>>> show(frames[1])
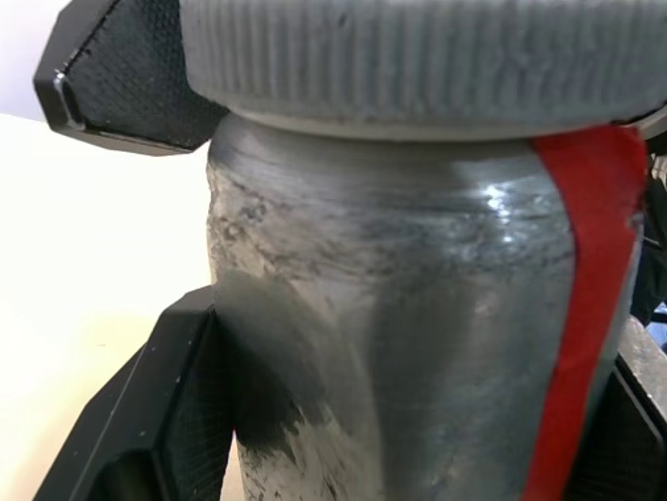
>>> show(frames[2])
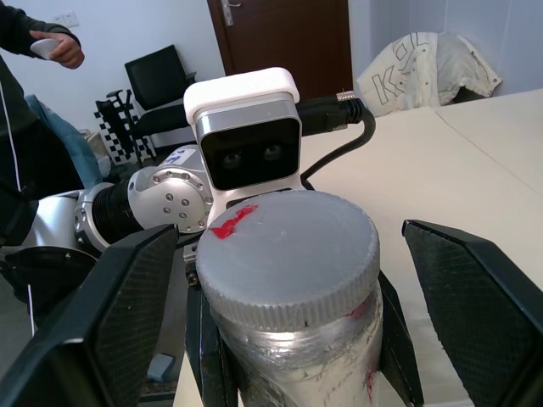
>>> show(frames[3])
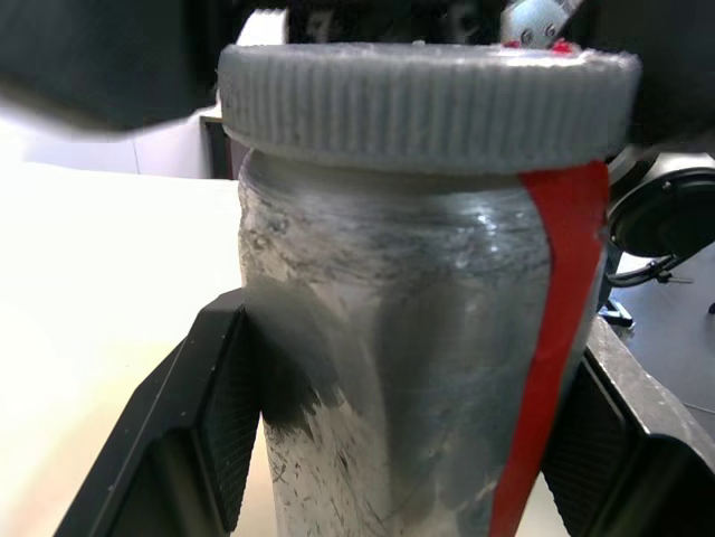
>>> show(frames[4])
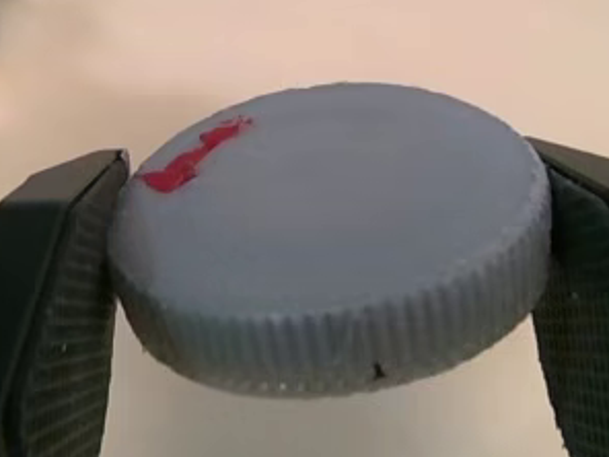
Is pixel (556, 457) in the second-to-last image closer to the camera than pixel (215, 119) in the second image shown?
yes
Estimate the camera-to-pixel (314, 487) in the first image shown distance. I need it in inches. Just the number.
2.8
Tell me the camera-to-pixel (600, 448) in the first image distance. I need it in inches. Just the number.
2.6
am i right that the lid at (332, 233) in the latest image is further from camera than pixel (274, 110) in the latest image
no
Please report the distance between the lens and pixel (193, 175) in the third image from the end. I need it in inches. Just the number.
9.3
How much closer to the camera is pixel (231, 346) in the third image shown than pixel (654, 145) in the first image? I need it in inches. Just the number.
8.2
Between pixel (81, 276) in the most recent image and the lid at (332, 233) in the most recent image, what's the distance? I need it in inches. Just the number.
1.0
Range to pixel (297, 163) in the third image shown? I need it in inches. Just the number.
2.3
